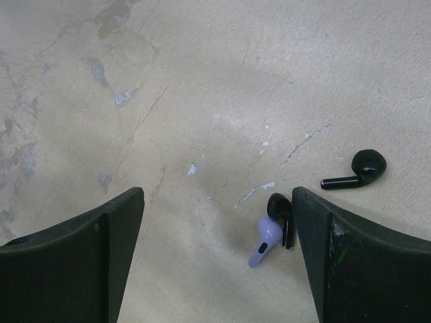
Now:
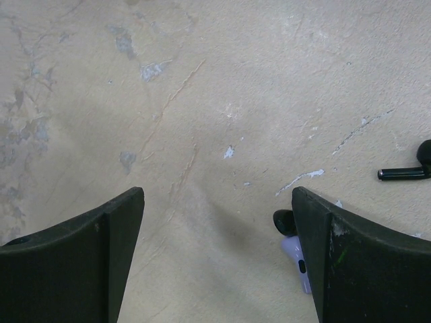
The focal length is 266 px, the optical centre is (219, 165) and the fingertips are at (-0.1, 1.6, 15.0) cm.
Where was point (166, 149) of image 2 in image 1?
[137, 168]
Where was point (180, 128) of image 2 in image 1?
[149, 148]
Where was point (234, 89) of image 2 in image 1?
[194, 110]
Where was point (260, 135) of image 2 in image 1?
[219, 152]
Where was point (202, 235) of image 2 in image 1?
[173, 247]
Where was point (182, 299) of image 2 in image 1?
[158, 310]
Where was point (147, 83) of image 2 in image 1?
[119, 109]
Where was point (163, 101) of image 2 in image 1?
[133, 125]
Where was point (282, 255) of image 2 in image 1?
[244, 264]
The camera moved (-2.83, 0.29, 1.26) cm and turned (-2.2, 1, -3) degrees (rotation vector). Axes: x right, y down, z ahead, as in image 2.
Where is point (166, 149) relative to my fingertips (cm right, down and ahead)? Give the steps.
Match in image 1: (137, 168)
Lens distortion: small
Corrected for the turn = (137, 168) rotated by (2.2, -1, 3) degrees = (132, 153)
Parallax in x = 132 - 166 = -34 px
Pixels from centre = 132 - 219 = -87 px
Depth = (focal length * move right - pixels from centre * move ahead) / parallax = (266 * (-2.83) - (-87) * 1.26) / (-34) = (-752.78 - (-109.62)) / (-34) = -643.16 / (-34) = 18.9 cm
Right of the camera = (x - centre x) * depth / focal length = (166 - 219) * 18.9 / 266 = -3.8 cm
Down from the camera = (y - centre y) * depth / focal length = (149 - 165) * 18.9 / 266 = -1.1 cm
From the fingertips = (right, down, depth) - fingertips = (-3.8, -1.1, 18.9) - (-0.1, 1.6, 15.0) = (-3.7, -2.7, 3.9) cm
Between the fingers? no
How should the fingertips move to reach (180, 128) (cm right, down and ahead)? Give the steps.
Match in image 1: (149, 148)
Lens distortion: small
Corrected for the turn = (149, 148) rotated by (2.2, -1, 3) degrees = (145, 134)
Parallax in x = 145 - 180 = -35 px
Pixels from centre = 145 - 219 = -74 px
Depth = (focal length * move right - pixels from centre * move ahead) / parallax = (266 * (-2.83) - (-74) * 1.26) / (-35) = (-752.78 - (-93.24)) / (-35) = -659.54 / (-35) = 18.8 cm
Right of the camera = (x - centre x) * depth / focal length = (180 - 219) * 18.8 / 266 = -2.8 cm
Down from the camera = (y - centre y) * depth / focal length = (128 - 165) * 18.8 / 266 = -2.6 cm
From the fingertips = (right, down, depth) - fingertips = (-2.8, -2.6, 18.8) - (-0.1, 1.6, 15.0) = (-2.7, -4.2, 3.8) cm
Between the fingers? no
